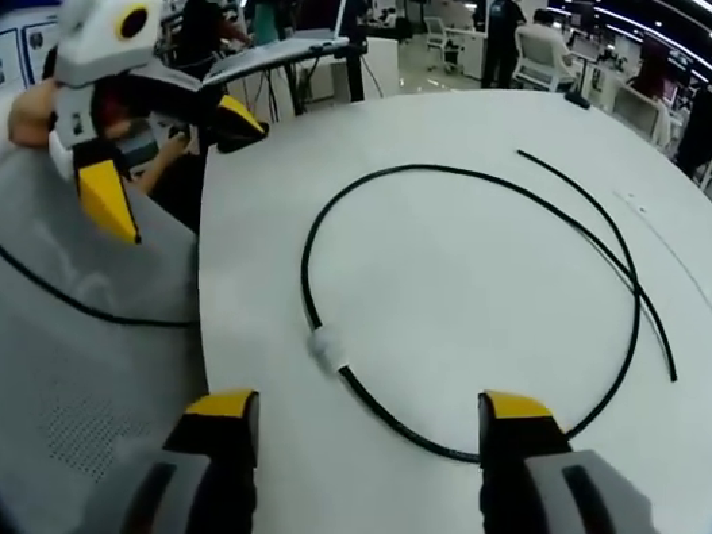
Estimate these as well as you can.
The depth of the spot at (580, 134) is forty-four centimetres.
Between the spot at (580, 134) and the spot at (172, 415), the distance is eighty-one centimetres.
The z-distance from the camera to the spot at (323, 413) is seventeen centimetres.
The z-distance from the camera to the spot at (535, 181) is thirty-two centimetres.
Seen from the camera, of the spot at (251, 303) and the spot at (523, 335) the further one is the spot at (251, 303).
